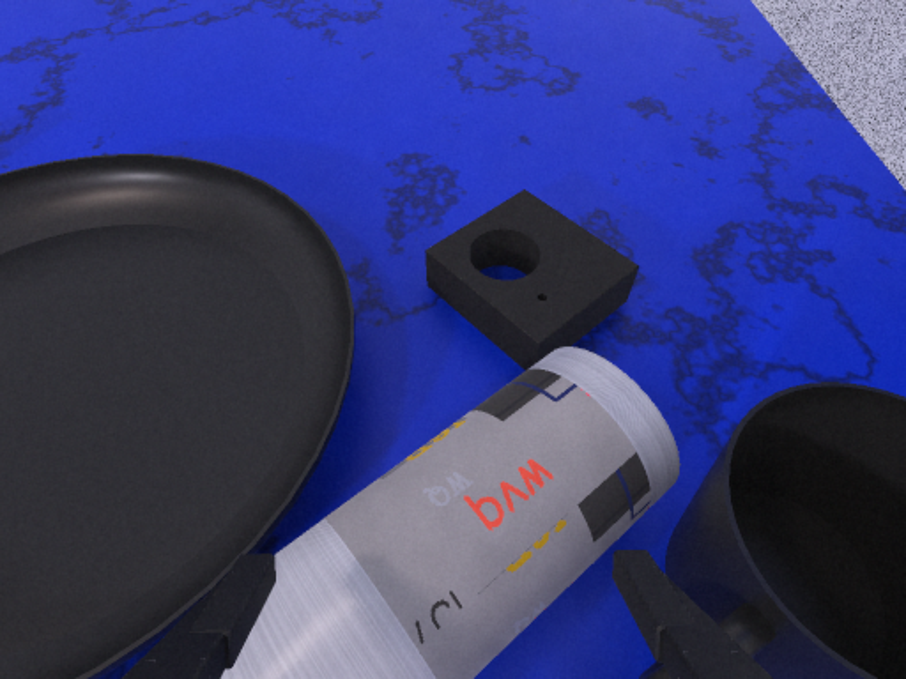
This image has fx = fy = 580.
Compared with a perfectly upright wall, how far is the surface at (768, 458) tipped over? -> 4 deg
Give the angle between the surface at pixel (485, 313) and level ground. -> 89 deg
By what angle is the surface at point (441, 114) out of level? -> 0 deg
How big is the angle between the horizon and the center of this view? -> 53 deg
